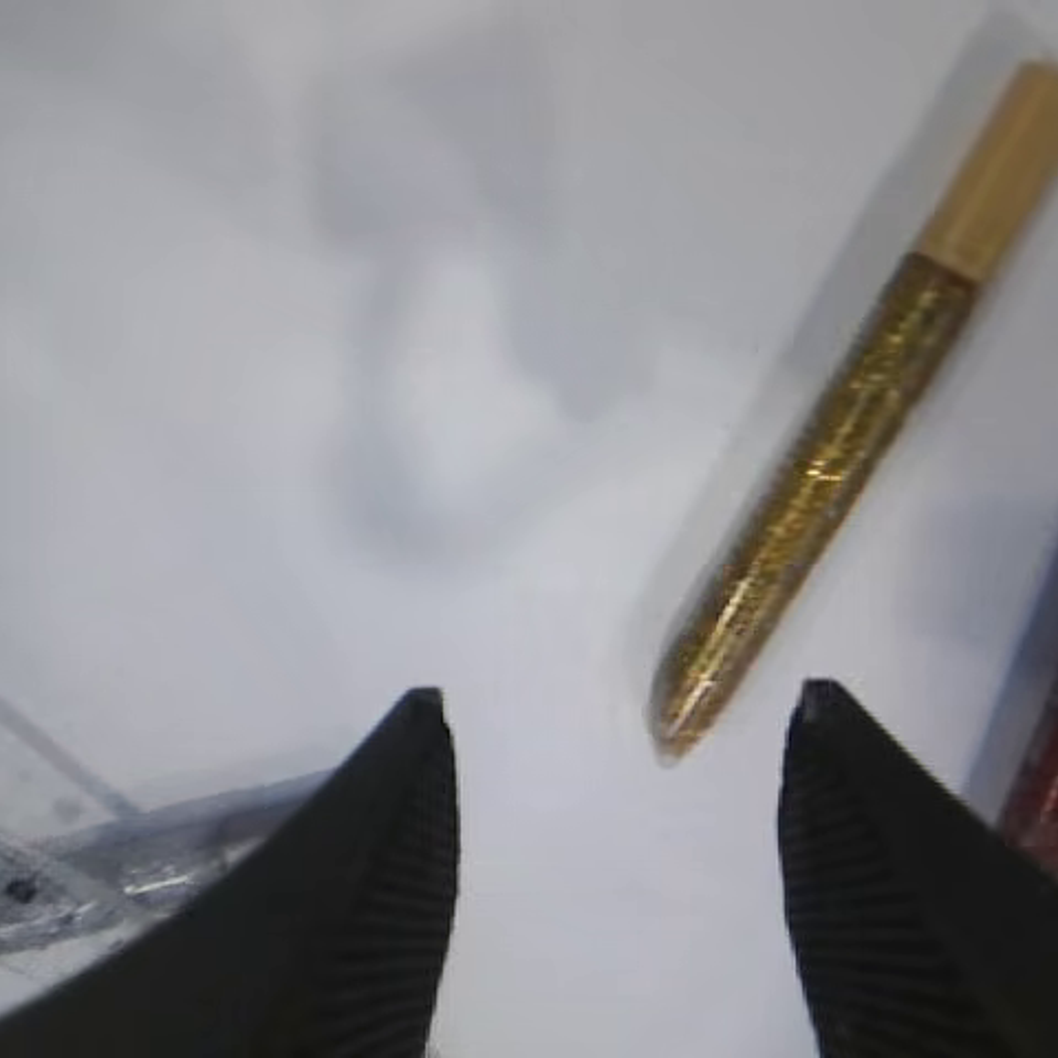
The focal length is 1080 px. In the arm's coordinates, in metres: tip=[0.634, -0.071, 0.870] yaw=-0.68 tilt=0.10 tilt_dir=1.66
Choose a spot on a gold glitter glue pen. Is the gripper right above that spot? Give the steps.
Gold glitter glue pen: at (865, 406)
Spot straight below the gripper: (631, 486)
Offset right in the picture ≈ 0.038 m
Offset up in the picture ≈ 0.018 m
Picture right, in the arm's axes = (cos(yaw), sin(yaw)) = (cos(-0.68), sin(-0.68)) = (0.778, -0.629)
Picture up, in the arm's axes = (-sin(yaw), cos(yaw)) = (0.629, 0.778)
Move = offset right × picture right + offset up × picture up = 0.038 × (0.778, -0.629) + 0.018 × (0.629, 0.778) = (0.041, -0.010) m
New position = tip + move = (0.634, -0.071) + (0.041, -0.010) = (0.675, -0.081) m
Distance to move = √(0.041² + (-0.010)²) = 0.042 m
Lined up (within 0.02 m)? 0.042 ≥ 0.02, so no
